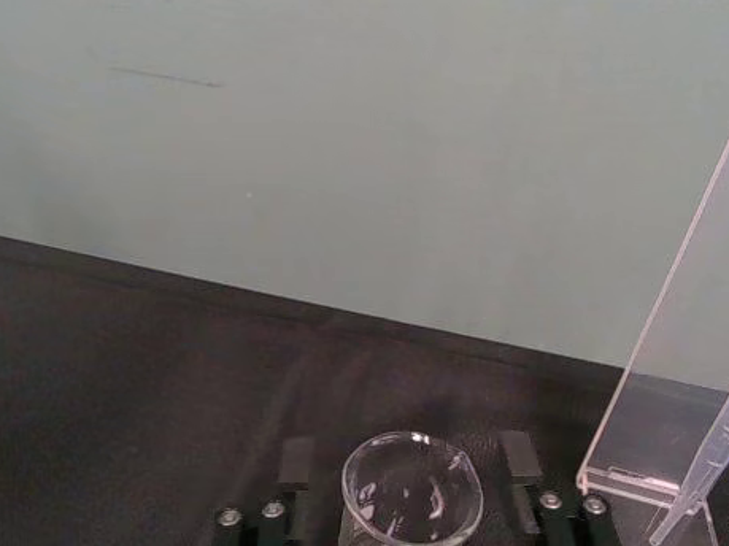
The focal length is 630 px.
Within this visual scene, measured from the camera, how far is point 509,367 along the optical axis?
302 millimetres

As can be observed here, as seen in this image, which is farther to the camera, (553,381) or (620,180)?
(620,180)

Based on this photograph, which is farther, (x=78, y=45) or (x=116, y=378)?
(x=78, y=45)

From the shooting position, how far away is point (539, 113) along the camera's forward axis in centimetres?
60.7

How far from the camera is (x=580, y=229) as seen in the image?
2.208 ft

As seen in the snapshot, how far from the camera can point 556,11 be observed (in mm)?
549

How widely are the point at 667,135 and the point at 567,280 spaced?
0.648ft

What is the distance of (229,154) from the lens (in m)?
0.696

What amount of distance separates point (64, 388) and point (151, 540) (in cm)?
9.6

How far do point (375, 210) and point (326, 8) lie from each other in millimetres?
224

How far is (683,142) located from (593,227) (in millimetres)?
126

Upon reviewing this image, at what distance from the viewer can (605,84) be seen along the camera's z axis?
1.893ft

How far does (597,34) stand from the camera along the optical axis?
1.813 feet

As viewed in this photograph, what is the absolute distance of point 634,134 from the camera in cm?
59.9

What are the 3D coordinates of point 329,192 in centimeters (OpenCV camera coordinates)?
(-3.9, -9.1, 70.4)

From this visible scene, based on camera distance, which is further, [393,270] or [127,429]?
[393,270]

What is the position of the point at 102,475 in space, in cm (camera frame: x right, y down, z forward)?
(-11.8, 9.1, 28.8)

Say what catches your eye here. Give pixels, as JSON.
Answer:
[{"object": "small glass beaker", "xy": [413, 496]}]
